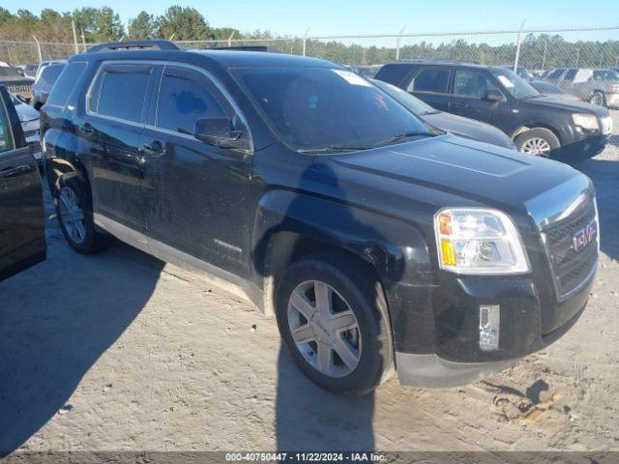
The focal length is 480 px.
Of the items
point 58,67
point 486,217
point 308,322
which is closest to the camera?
point 486,217

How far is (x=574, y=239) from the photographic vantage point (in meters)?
2.61

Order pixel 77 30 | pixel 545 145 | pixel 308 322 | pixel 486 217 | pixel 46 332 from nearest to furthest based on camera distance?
1. pixel 486 217
2. pixel 308 322
3. pixel 46 332
4. pixel 545 145
5. pixel 77 30

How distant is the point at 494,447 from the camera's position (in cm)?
253

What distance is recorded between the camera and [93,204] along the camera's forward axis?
445 cm

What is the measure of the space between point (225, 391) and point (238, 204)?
1.17 metres

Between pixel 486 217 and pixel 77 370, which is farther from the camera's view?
pixel 77 370

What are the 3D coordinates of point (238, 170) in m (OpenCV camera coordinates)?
(-0.45, -0.39, 3.07)

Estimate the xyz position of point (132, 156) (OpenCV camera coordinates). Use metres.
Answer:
(-1.40, -0.60, 3.80)

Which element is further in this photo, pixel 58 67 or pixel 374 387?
pixel 58 67

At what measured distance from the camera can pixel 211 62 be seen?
336 cm

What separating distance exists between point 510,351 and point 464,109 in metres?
7.59

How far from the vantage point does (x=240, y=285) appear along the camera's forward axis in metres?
3.27

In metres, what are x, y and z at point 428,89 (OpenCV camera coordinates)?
(2.36, -2.82, 9.50)

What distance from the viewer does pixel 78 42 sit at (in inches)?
1599

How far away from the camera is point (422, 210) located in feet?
7.74

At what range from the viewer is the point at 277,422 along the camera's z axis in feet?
8.85

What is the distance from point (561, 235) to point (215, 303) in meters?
2.67

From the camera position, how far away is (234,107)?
3.14m

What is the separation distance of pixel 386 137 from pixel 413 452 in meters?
2.02

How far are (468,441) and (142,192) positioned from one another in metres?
2.88

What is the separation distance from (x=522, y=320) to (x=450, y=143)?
1553mm

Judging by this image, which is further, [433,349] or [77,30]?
[77,30]
